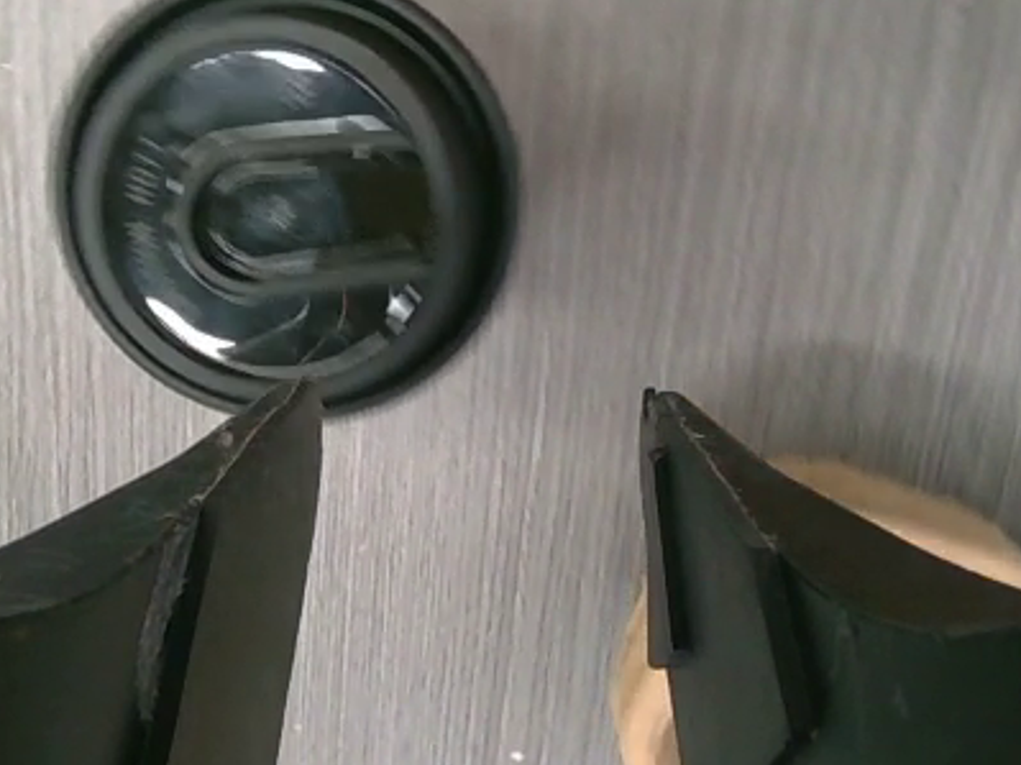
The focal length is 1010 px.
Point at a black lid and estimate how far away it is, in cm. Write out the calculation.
Pixel: (282, 165)
Edges: (57, 186), (515, 186)
Size in pixels = 515 - 57 = 458 px
Actual size: about 8.4 cm
Depth = focal length * actual size / size in pixels = 1010 * 8.4 / 458 = 18.5 cm
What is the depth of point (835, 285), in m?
0.291
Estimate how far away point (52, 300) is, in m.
0.290
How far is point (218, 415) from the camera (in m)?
0.300
